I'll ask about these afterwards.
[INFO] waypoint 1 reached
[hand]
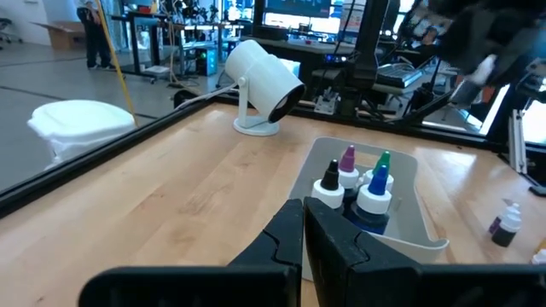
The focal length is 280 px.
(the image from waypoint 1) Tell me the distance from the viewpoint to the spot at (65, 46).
4399 mm
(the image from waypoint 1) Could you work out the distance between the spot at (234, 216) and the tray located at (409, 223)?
209 mm
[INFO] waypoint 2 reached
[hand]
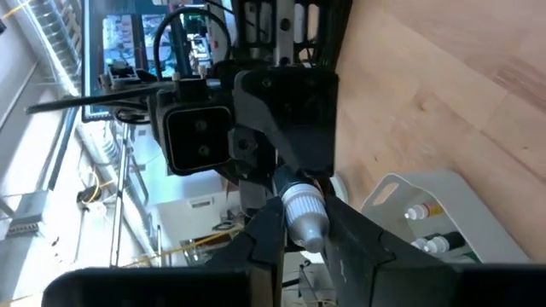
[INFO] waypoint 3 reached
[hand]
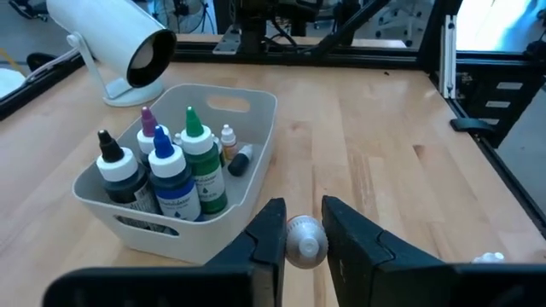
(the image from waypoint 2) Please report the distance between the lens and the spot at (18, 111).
2789 mm
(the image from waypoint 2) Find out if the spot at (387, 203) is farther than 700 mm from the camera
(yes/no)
No
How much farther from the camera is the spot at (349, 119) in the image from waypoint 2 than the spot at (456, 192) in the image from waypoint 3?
217 mm
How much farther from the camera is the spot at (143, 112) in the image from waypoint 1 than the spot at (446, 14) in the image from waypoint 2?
2371 mm
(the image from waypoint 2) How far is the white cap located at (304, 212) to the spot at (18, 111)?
3797 mm
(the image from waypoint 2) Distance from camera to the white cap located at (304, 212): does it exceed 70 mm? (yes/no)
Yes
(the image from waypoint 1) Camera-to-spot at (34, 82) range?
3151 mm
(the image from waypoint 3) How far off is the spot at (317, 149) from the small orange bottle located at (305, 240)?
309 mm
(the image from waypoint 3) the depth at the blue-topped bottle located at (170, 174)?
228 mm
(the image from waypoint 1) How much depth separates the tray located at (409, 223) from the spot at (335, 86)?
402 mm
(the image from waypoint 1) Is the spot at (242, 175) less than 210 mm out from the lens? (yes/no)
No
